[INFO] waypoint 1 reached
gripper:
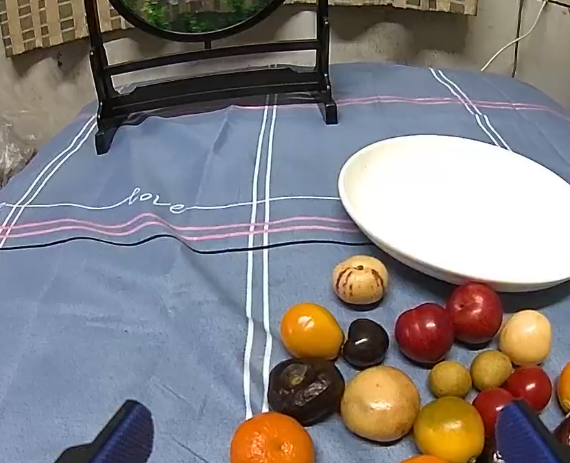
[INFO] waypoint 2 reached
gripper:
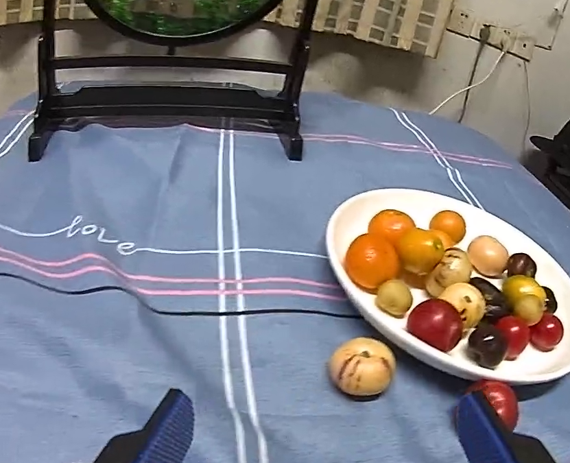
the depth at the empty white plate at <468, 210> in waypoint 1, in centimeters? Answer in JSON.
{"value_cm": 38.8}
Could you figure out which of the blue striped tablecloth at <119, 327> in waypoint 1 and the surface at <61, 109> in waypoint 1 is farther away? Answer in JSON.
{"value": "surface at <61, 109> in waypoint 1"}
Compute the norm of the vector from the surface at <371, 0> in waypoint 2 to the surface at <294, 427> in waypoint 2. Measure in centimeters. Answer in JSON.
{"value_cm": 101.3}
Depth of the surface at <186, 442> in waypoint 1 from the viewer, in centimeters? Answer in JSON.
{"value_cm": 22.2}
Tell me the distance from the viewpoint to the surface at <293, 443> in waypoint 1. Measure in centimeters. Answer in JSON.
{"value_cm": 19.4}
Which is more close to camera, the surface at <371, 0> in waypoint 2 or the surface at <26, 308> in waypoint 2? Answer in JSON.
{"value": "surface at <26, 308> in waypoint 2"}
